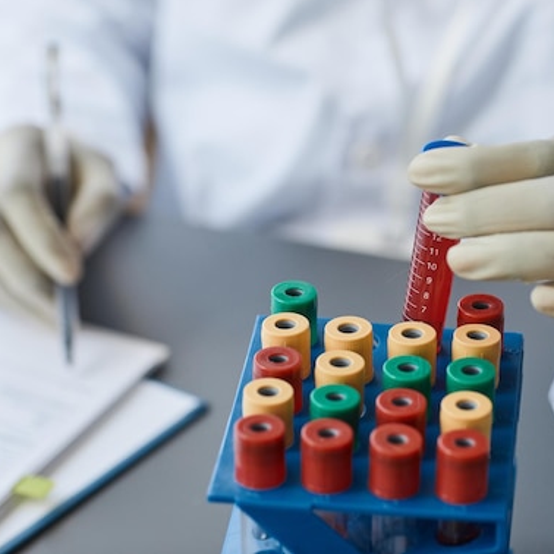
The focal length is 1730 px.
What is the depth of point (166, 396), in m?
0.78
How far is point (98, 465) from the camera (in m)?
0.73
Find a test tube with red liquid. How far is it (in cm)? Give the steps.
Pixel: (430, 267)
Endpoints: (436, 141), (437, 349)
Size in the image = sqrt((437 - 436)^2 + (349 - 141)^2) = 208 px
Physical size: about 7.4 cm
Depth = focal length * physical size / size in the image = 1730 * 7.4 / 208 = 61.5 cm
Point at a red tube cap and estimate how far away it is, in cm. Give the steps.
Pixel: (258, 452)
Endpoints: (258, 414), (260, 490)
Size in the image = sqrt((260 - 258)^2 + (490 - 414)^2) = 76 px
Physical size: about 2.4 cm
Depth = focal length * physical size / size in the image = 1730 * 2.4 / 76 = 54.6 cm
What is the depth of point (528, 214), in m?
0.60
